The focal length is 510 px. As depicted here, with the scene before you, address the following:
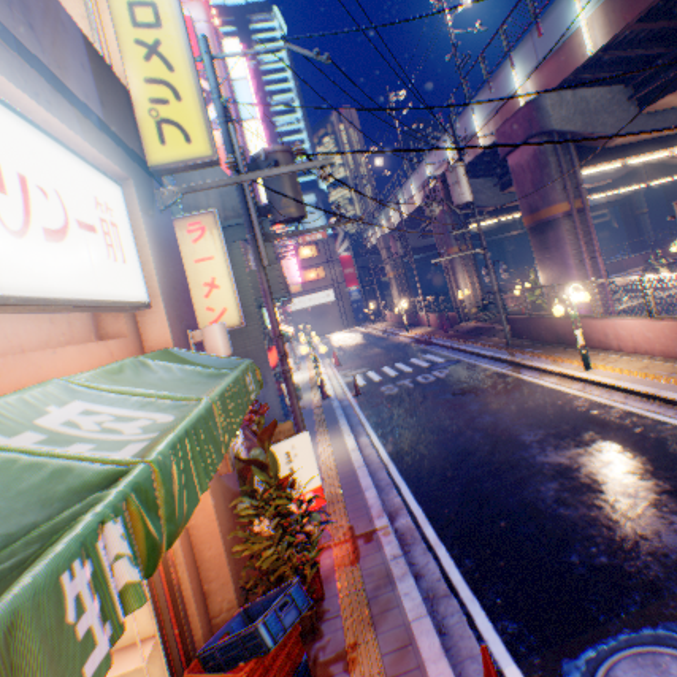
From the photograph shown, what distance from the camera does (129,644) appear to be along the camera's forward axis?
5328 millimetres

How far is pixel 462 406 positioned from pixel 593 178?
2591 cm

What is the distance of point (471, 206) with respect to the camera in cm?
2004

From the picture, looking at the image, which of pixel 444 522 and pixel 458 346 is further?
pixel 458 346

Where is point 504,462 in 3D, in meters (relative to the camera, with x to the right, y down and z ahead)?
(3.25, 2.33, 9.80)

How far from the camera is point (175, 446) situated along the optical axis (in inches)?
89.2

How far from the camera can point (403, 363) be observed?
25.0 meters

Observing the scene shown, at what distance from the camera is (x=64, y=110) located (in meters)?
3.99

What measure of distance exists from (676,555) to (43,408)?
649 cm

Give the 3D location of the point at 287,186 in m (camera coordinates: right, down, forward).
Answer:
(-1.06, -3.37, 10.96)

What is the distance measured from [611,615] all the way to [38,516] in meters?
5.61

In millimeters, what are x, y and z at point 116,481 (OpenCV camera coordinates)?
(-720, 455, 1869)

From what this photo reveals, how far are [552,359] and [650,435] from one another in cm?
730

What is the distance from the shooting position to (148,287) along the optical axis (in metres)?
5.62

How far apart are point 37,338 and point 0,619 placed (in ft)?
11.4

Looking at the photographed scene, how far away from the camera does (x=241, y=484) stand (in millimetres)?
8200

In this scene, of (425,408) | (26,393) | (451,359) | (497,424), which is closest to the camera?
(26,393)

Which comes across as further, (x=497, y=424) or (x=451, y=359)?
(x=451, y=359)

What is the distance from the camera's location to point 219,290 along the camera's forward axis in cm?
1457

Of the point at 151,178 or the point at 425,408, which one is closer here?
the point at 151,178

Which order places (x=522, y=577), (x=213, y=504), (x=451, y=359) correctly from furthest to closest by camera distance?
(x=451, y=359), (x=522, y=577), (x=213, y=504)

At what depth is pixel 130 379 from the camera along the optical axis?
394 cm

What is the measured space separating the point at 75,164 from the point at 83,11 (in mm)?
3354
